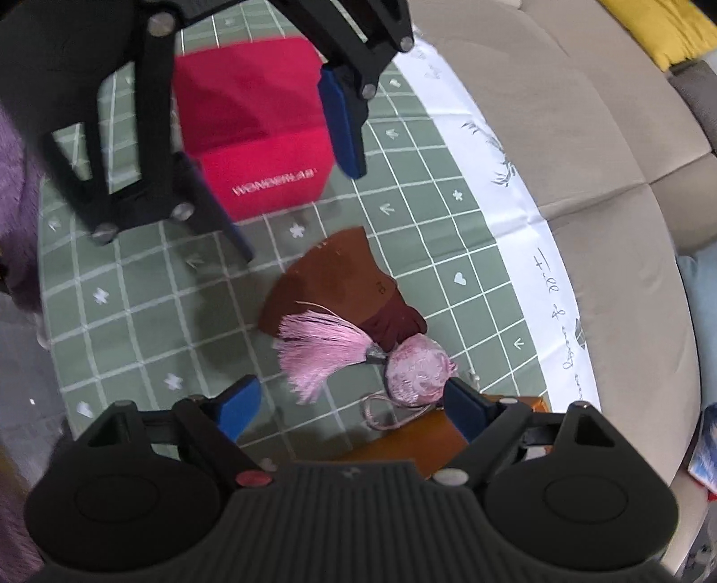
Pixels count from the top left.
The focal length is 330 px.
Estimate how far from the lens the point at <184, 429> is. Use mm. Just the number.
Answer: 72
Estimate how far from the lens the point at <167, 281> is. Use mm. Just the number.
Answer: 259
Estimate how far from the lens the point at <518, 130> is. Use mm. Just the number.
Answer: 440
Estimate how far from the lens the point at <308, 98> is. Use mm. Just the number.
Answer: 201
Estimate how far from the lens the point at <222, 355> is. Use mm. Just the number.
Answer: 261
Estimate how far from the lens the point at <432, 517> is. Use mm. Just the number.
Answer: 45
